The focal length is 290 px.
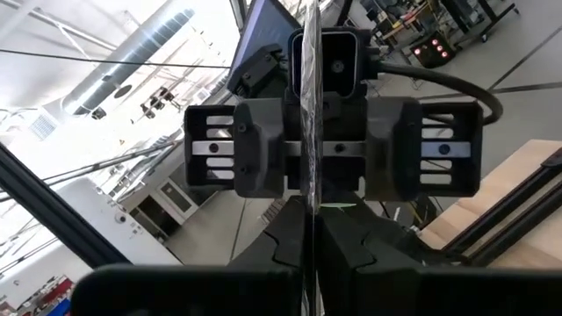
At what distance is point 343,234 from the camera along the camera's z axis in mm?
73

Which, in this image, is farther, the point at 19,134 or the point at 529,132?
the point at 19,134

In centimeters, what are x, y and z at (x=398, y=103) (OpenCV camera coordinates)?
(6.7, -3.2, 16.2)

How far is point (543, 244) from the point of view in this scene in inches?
17.98

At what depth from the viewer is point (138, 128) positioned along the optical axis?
4.287m

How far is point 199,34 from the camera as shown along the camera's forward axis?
425.2 centimetres

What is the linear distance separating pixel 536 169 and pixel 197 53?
14.830 ft

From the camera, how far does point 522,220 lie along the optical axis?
0.497m

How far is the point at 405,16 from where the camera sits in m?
4.174

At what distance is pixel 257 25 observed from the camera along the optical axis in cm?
79.3

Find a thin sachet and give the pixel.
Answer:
(309,104)

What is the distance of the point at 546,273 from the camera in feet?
0.115

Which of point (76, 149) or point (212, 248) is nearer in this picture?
point (76, 149)

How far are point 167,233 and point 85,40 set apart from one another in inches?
115.41

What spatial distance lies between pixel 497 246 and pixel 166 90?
15.221 feet

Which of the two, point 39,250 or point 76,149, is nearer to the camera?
point 76,149

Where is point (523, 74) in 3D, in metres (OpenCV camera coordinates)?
(2.214, -0.777, 2.577)

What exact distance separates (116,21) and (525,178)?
3770 millimetres
